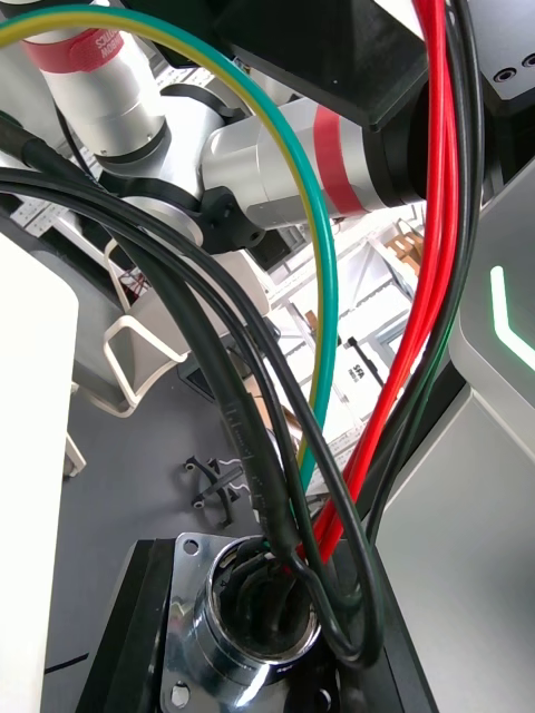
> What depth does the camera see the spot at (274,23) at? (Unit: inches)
about 4.6 in
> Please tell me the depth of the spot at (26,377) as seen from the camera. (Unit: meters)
about 0.607 m
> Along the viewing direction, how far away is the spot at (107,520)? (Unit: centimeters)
about 154.2 cm
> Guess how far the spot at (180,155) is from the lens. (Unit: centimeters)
about 34.5 cm
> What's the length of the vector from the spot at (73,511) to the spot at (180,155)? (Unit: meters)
about 1.403 m
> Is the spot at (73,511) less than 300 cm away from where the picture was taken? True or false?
true
